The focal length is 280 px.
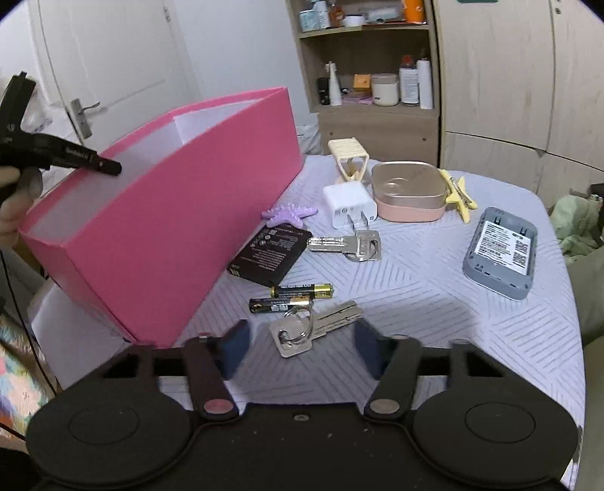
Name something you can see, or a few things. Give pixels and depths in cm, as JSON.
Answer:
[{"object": "pink tin", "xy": [410, 193], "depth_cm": 22.6}, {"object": "grey router", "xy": [502, 253], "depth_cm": 17.2}, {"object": "table", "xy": [434, 287], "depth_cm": 17.5}, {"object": "white charger", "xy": [349, 204], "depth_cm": 23.4}, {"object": "black battery pack", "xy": [270, 255], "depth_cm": 22.4}, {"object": "purple starfish", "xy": [289, 215], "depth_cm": 25.6}]

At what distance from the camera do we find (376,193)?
238mm

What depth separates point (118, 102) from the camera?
96.6 centimetres

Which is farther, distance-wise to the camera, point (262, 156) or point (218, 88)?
point (218, 88)

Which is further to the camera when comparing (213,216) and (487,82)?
(487,82)

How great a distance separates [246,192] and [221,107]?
0.171 meters

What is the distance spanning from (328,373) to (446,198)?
0.183 m

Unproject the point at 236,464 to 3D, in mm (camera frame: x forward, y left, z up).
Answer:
(41, 12, -37)

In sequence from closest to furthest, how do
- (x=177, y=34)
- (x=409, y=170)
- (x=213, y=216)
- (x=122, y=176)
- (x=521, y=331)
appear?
(x=521, y=331), (x=213, y=216), (x=409, y=170), (x=122, y=176), (x=177, y=34)

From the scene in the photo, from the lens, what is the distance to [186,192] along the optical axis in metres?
0.174

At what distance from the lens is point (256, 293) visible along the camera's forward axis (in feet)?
0.670

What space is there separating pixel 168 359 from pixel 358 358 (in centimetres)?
10.9

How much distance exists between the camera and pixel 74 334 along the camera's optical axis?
201 millimetres

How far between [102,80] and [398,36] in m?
1.297

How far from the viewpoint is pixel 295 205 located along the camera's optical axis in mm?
284

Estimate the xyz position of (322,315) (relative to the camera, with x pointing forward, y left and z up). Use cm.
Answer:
(18.0, -1.4, -3.5)

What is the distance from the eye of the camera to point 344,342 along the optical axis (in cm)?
16.5

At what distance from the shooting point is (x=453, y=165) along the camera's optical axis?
822 mm
